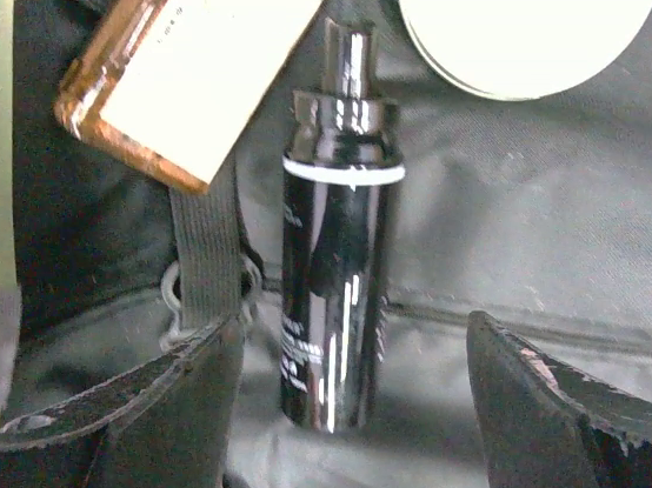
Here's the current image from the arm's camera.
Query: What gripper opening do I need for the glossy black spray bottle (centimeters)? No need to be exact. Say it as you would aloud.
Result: Three centimetres.
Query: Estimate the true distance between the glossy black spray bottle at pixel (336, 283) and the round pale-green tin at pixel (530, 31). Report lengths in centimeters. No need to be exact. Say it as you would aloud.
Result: Ten centimetres.
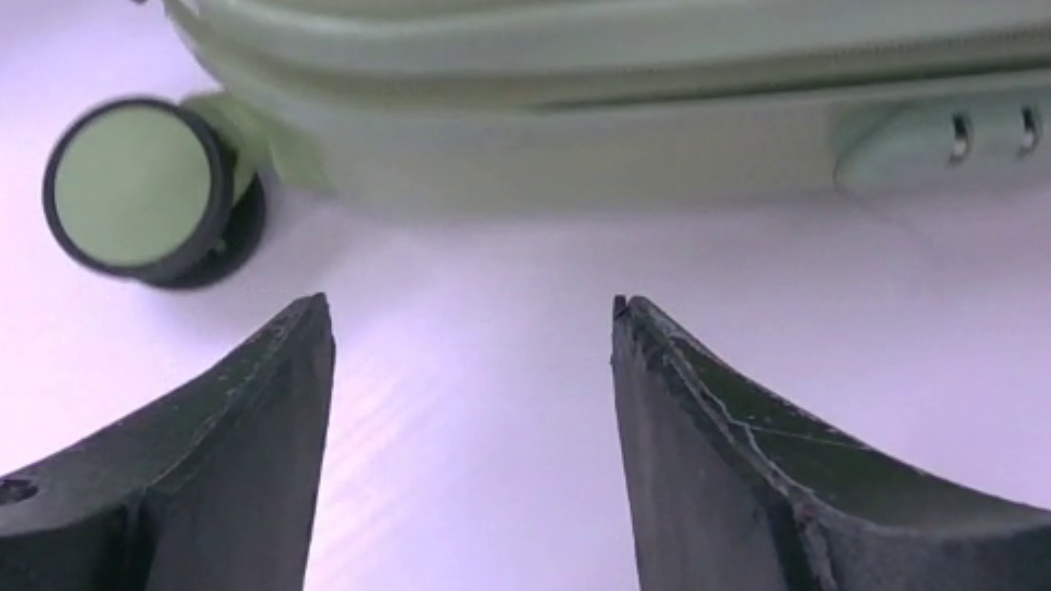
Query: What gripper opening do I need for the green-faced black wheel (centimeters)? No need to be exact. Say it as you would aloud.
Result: Five centimetres.
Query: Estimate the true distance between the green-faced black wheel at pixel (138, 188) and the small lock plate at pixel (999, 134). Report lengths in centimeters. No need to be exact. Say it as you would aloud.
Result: Twenty-two centimetres.
